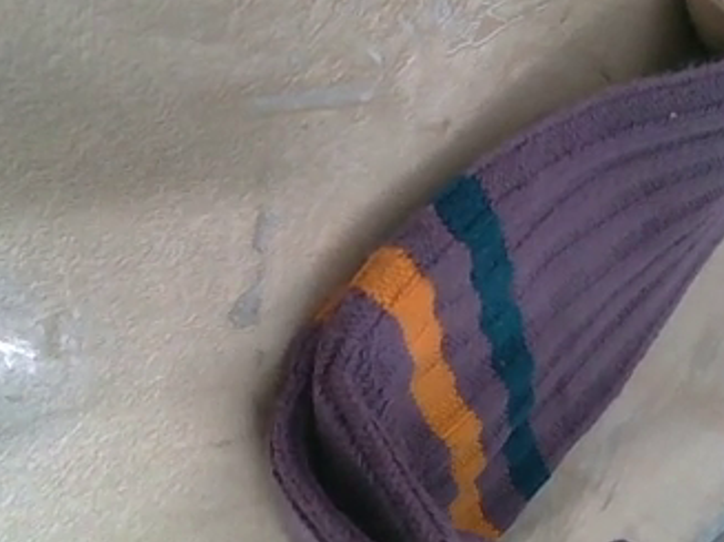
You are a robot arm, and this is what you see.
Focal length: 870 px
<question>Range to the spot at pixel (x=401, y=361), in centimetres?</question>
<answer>14.9cm from the camera.</answer>
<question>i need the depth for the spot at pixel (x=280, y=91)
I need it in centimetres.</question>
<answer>Approximately 12.1cm.</answer>
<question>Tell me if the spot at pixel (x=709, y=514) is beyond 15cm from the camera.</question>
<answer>Yep.</answer>
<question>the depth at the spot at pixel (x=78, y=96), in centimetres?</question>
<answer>The camera is 10.0cm from the spot at pixel (x=78, y=96).</answer>
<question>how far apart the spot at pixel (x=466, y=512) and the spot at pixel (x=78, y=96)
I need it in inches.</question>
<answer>Roughly 4.9in.</answer>
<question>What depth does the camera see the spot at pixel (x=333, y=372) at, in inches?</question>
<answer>5.4in, roughly.</answer>
